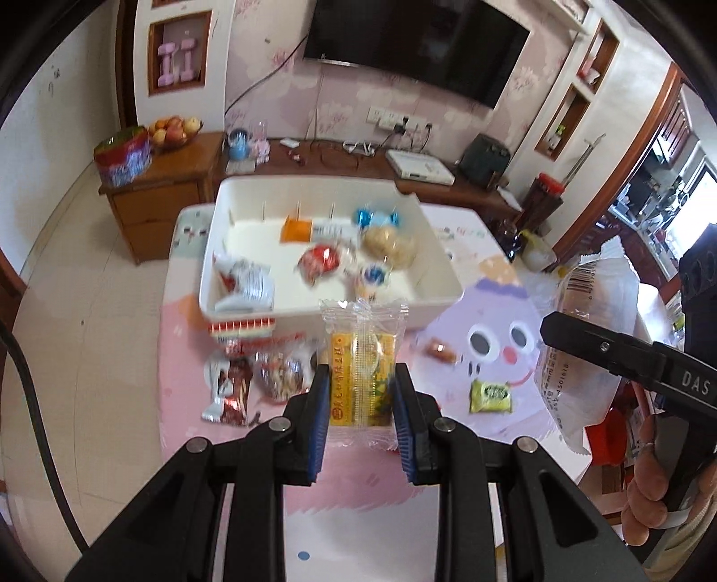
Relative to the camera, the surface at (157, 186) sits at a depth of 747 mm.
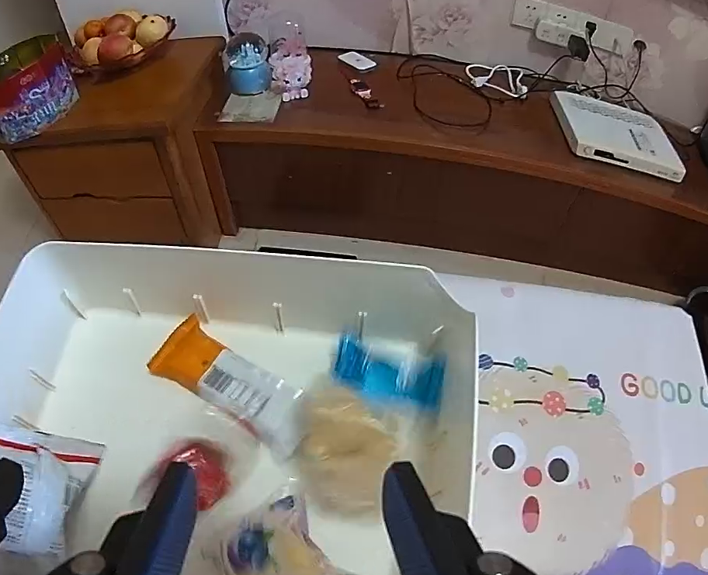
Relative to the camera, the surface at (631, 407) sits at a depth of 325 mm.
